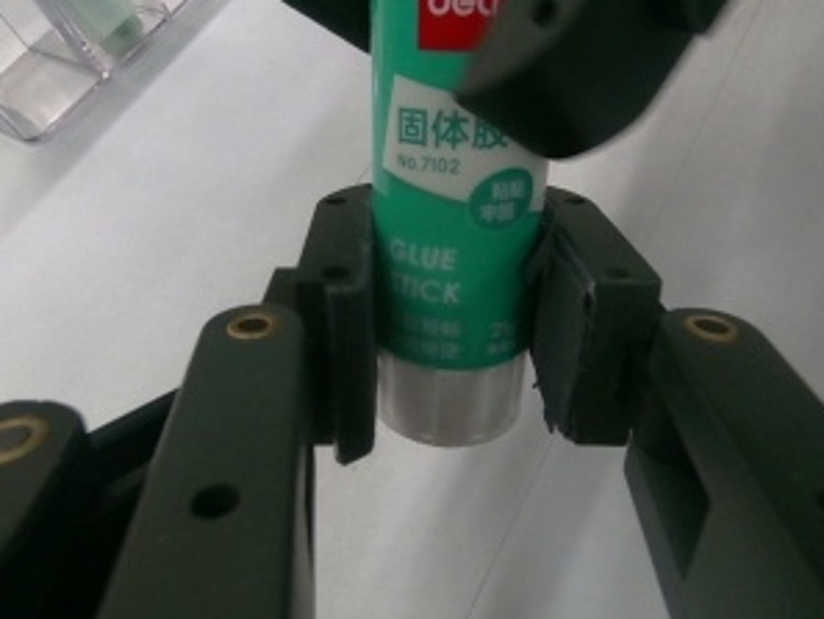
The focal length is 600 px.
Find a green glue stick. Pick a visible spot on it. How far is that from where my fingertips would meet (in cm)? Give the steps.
Where the fingertips would meet: at (434, 268), depth ≈ 10.8 cm
Green glue stick: at (459, 176), depth ≈ 8.9 cm
Ahead = object depth − fingertip depth = 8.9 − 10.8 = -1.9 cm
Right of the fingertips ≈ 0.3 cm
Down from the fingertips ≈ -1.3 cm
Distance = √(ahead² + right² + down²) = √((-1.9)² + 0.3² + (-1.3)²) = 2.3 cm
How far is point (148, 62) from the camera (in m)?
0.259
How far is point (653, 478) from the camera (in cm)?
8.1
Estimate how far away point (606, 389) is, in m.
0.088
